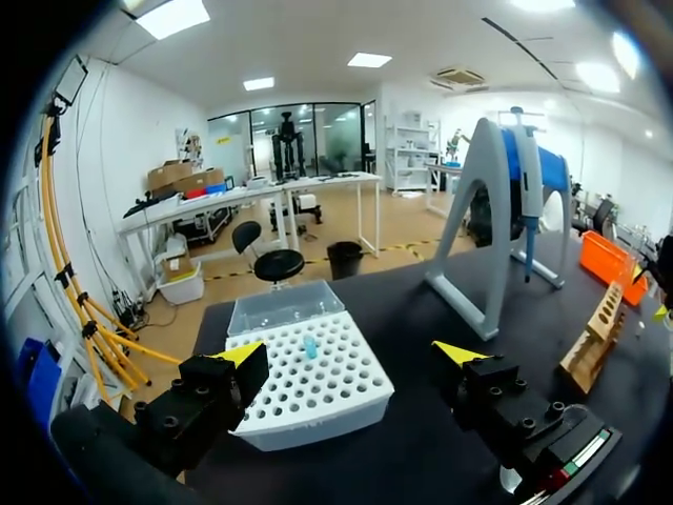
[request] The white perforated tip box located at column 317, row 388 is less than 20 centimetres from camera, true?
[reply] Yes.
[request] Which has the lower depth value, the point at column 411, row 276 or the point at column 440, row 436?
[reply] The point at column 440, row 436.
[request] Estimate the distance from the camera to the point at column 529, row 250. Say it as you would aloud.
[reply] Twenty-two centimetres.
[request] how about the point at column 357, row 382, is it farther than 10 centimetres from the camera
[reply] Yes.
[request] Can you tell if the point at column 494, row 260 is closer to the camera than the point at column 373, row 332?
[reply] Yes.
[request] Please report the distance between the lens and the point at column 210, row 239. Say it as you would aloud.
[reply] Two hundred fifty-three centimetres.
